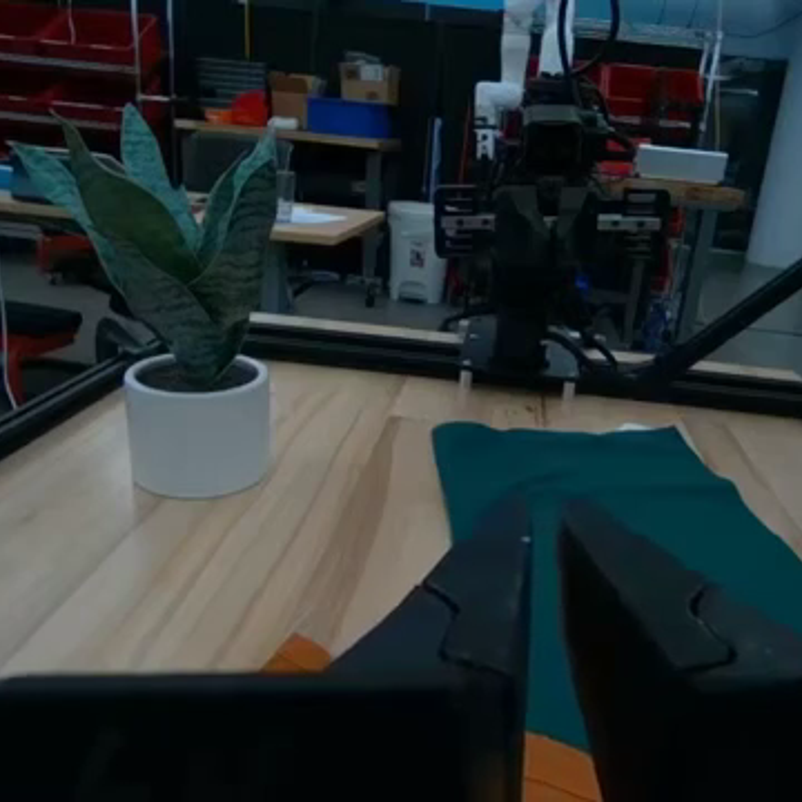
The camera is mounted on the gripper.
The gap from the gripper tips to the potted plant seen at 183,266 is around 38 cm.
